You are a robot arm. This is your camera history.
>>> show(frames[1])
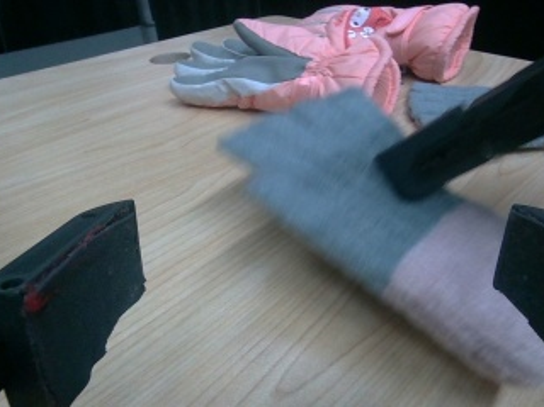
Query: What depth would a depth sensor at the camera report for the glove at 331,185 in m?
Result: 0.170m.
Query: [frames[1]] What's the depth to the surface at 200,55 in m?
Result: 0.362m.
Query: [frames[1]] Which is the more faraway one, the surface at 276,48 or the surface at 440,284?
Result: The surface at 276,48.
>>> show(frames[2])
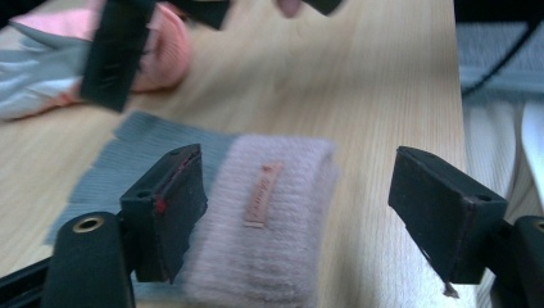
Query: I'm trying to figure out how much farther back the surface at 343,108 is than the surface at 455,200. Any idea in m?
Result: 0.125m.
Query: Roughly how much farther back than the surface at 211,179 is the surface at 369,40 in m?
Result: 0.072m.
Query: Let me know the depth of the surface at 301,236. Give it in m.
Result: 0.140m.
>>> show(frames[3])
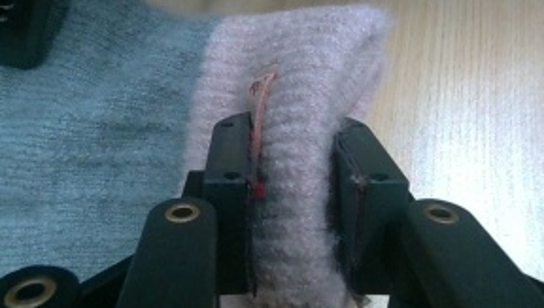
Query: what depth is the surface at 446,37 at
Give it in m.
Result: 0.171m.
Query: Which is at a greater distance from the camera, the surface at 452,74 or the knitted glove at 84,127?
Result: The surface at 452,74.
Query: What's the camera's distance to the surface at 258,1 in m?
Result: 0.190m.
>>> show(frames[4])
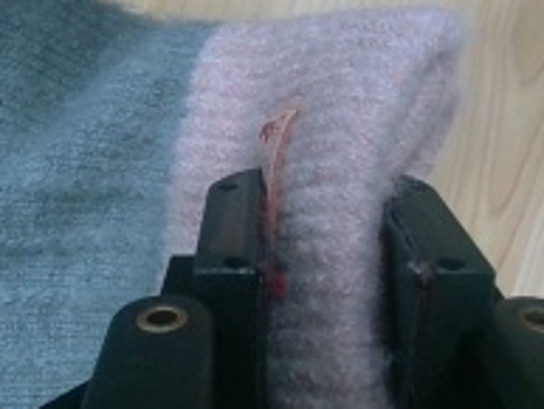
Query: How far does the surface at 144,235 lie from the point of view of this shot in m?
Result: 0.122m.
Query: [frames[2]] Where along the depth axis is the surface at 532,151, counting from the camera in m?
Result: 0.179m.
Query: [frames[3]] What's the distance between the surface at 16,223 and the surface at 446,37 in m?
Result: 0.171m.
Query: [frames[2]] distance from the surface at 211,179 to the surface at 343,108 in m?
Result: 0.102m.
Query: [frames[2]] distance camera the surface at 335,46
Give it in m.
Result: 0.242m.
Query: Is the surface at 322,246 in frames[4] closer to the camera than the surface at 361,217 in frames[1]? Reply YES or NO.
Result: YES.
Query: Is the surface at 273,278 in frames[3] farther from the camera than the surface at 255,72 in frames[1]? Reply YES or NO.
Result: NO.
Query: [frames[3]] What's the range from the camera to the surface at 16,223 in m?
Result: 0.114m.
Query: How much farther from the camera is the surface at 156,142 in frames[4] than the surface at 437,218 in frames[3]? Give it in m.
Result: 0.061m.
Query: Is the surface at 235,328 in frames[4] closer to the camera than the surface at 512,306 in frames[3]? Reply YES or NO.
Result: NO.
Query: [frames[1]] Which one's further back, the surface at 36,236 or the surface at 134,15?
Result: The surface at 134,15.
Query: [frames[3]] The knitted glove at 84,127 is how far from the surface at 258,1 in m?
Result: 0.104m.
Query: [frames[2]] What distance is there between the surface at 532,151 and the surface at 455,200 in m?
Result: 0.165m.
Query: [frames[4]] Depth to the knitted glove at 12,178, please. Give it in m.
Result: 0.126m.
